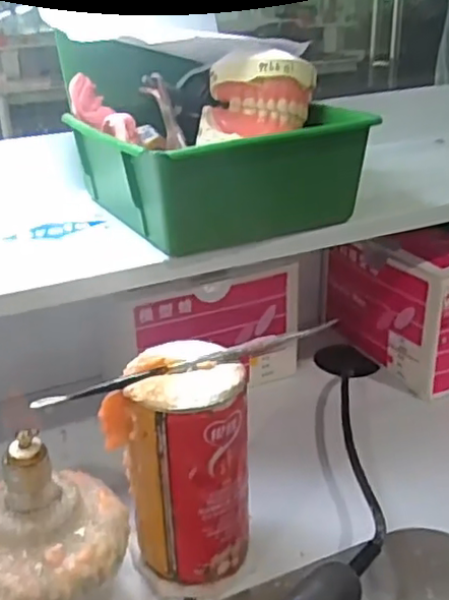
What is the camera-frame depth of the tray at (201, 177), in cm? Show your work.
Edges: (62, 120), (355, 206)
Actual size parallel to the image plane: about 20.8 cm
Size in the image = sqrt((355 - 62)^2 + (206 - 120)^2) = 305 px
Focal length: about 660 px
Depth = focal length * actual size / size in the image = 660 * 20.8 / 305 = 45.0 cm
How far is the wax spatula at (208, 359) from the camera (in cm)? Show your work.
Edges: (28, 404), (327, 328)
Actual size parallel to the image plane: about 16.1 cm
Size in the image = sqrt((327 - 28)^2 + (404 - 328)^2) = 309 px
Depth = focal length * actual size / size in the image = 660 * 16.1 / 309 = 34.4 cm
